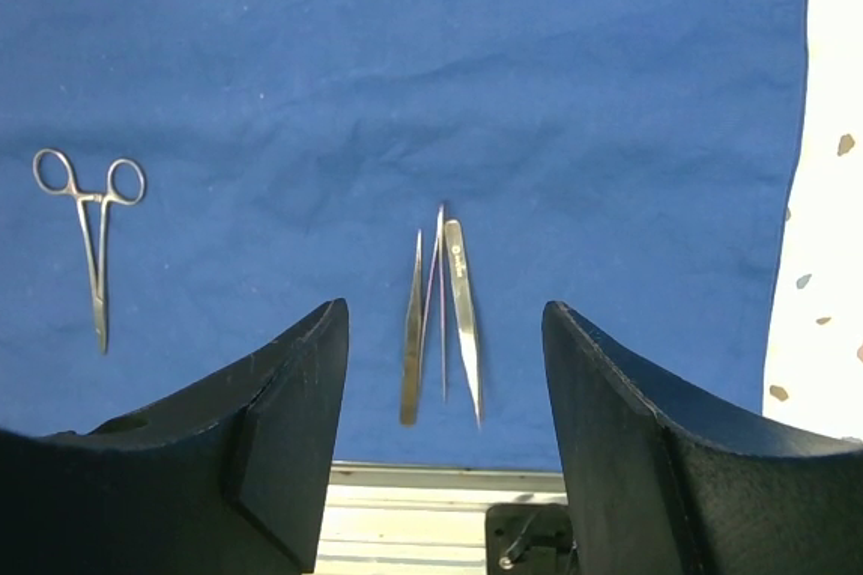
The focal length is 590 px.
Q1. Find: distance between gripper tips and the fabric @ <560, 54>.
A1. 20.7 centimeters

